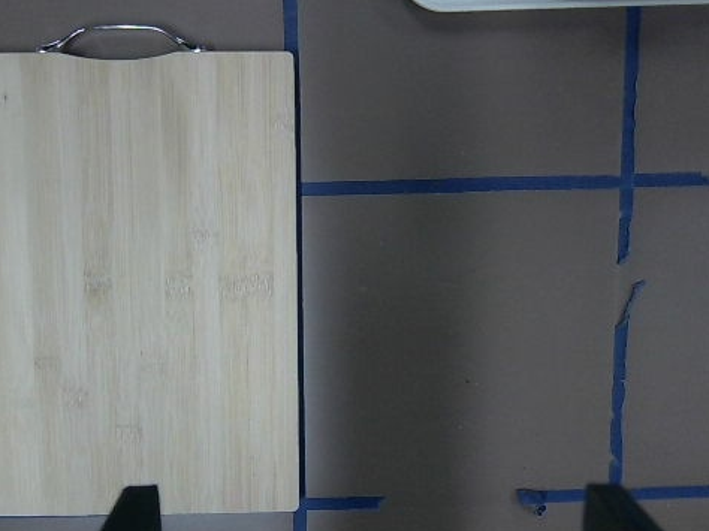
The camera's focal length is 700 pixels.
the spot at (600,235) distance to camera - 49.4 centimetres
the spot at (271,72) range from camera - 46.2 centimetres
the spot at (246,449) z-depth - 49.8 centimetres
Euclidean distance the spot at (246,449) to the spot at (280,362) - 6.8 centimetres
